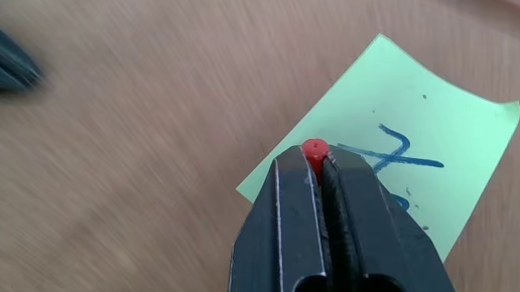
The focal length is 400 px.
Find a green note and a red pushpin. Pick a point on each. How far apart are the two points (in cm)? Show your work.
Green note: pixel (433, 140), depth ≈ 13.6 cm
Red pushpin: pixel (314, 148), depth ≈ 9.2 cm
Offset in the image plane ≈ 4.7 cm
Depth offset = 13.6 - 9.2 = 4.4 cm
Distance = √(offset in the image plane² + depth offset²) = √(4.7² + 4.4²) = 6.4 cm
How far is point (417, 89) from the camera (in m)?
0.152
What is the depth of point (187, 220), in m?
0.131
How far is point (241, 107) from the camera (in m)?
0.158
